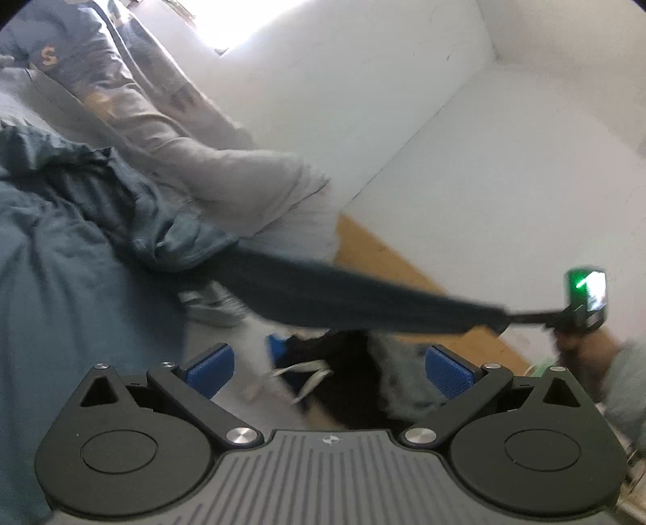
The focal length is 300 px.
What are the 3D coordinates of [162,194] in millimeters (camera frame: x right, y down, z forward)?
(-373, -182, 570)

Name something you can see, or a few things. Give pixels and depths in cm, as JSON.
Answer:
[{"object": "blue-grey garment", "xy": [81, 258], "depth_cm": 23.0}, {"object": "grey hoodie", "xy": [194, 161], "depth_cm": 64.6}]

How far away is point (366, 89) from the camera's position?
1401 millimetres

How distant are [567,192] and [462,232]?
0.558m

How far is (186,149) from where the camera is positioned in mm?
623

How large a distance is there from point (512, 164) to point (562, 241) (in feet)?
1.638

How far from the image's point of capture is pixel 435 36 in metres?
1.333

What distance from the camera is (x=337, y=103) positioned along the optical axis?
138.3cm

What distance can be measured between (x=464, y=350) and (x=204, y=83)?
4.978 ft

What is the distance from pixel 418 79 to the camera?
1.485 metres

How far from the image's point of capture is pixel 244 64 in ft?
3.480

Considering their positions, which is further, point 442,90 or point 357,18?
point 442,90

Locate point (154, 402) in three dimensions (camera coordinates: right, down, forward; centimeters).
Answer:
(-5.8, 4.0, 7.9)

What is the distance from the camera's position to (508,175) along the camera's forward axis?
123.8 centimetres

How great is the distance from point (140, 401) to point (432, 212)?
4.937ft

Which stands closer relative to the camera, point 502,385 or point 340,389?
point 502,385

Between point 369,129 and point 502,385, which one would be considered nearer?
point 502,385

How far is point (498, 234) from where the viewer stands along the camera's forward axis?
3.853 ft
